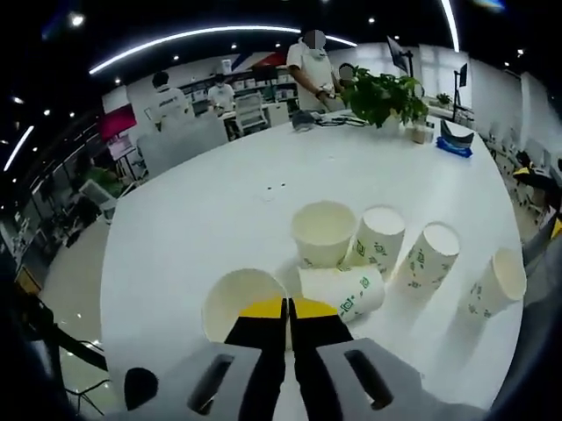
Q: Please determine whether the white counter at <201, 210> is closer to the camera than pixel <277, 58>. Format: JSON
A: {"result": true}
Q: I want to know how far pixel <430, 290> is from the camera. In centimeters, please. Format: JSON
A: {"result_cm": 15}
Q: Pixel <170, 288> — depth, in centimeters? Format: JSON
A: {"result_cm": 24}
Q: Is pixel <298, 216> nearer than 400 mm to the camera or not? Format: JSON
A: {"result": true}
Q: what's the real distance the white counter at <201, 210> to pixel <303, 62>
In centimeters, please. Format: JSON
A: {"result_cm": 143}
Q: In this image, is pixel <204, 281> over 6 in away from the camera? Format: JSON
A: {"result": true}
